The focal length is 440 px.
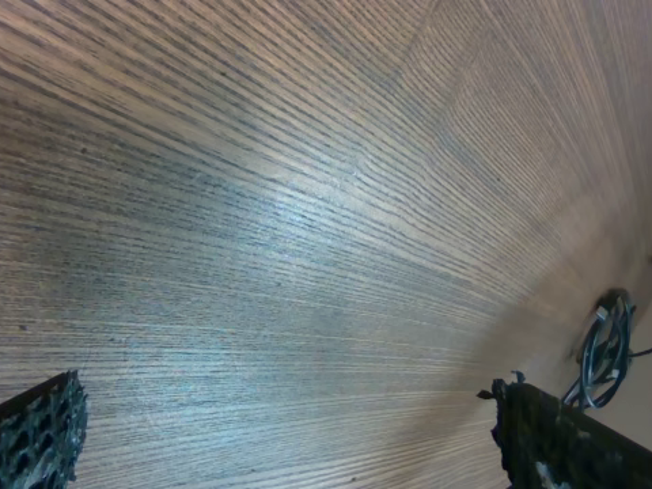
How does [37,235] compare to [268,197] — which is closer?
[37,235]

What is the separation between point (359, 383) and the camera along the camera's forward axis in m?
0.23

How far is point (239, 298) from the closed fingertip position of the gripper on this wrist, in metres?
0.06

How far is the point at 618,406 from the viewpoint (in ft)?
2.78

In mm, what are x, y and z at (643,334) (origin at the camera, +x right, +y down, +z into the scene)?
(598, 171, 860)

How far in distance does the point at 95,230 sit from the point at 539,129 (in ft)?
0.78

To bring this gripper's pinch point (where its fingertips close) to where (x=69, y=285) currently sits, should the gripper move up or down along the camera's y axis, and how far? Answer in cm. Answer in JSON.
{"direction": "up", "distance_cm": 2.3}

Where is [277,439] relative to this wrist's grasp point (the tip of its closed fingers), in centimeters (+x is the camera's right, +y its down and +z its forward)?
(-1.6, 5.7, 11.0)

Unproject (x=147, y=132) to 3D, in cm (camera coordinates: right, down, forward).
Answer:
(-4.5, -2.8, 10.9)

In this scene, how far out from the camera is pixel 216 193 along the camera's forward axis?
0.425 feet

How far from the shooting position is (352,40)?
0.14 meters

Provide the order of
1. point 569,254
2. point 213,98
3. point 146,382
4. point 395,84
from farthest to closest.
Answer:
point 569,254 > point 395,84 > point 146,382 > point 213,98

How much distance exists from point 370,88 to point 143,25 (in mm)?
80

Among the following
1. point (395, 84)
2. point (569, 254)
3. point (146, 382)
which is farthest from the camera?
point (569, 254)

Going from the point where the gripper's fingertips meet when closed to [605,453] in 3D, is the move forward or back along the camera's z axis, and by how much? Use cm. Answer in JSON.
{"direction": "back", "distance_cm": 2.6}

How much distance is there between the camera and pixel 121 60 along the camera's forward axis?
0.10 meters

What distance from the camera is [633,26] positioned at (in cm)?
28.3

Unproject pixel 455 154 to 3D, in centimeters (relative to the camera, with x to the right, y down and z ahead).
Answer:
(6.0, -4.2, 20.7)

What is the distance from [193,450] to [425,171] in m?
0.15

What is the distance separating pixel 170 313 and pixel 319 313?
0.227 ft

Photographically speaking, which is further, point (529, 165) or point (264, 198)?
point (529, 165)

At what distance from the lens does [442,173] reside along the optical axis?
0.21 m

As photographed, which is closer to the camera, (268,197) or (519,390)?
(519,390)

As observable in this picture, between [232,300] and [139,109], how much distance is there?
0.07 metres

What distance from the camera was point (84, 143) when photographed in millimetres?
100

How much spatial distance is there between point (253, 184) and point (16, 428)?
0.290 ft

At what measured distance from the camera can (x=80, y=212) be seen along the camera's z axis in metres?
0.10
